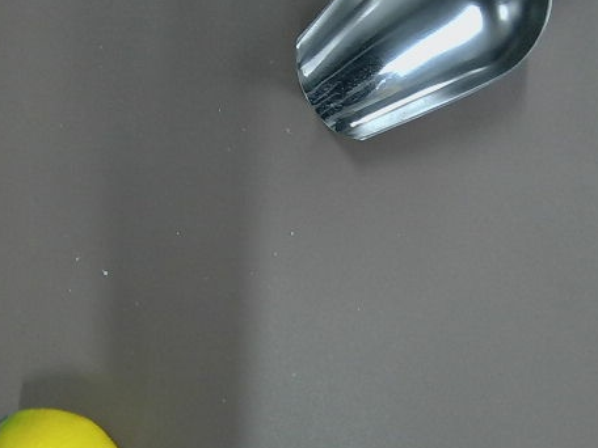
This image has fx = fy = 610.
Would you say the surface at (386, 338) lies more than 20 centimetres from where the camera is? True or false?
true

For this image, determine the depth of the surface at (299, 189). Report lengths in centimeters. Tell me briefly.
Roughly 37.5 centimetres from the viewpoint.

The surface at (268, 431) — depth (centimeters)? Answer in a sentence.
The surface at (268, 431) sits about 38.9 centimetres away.

